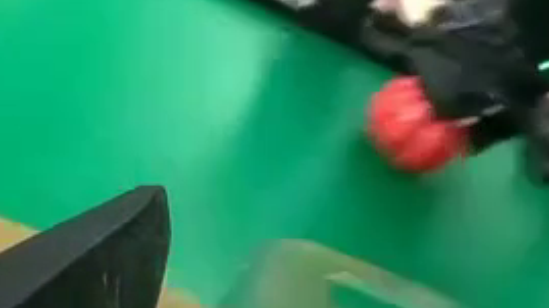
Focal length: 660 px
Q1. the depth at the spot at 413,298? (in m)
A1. 0.347 m or so.

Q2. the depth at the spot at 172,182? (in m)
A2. 0.466 m or so.

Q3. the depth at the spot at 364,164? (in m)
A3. 0.547 m or so.

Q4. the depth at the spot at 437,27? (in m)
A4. 0.486 m or so.

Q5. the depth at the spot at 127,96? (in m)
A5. 0.499 m or so.

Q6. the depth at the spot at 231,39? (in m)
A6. 0.584 m or so.

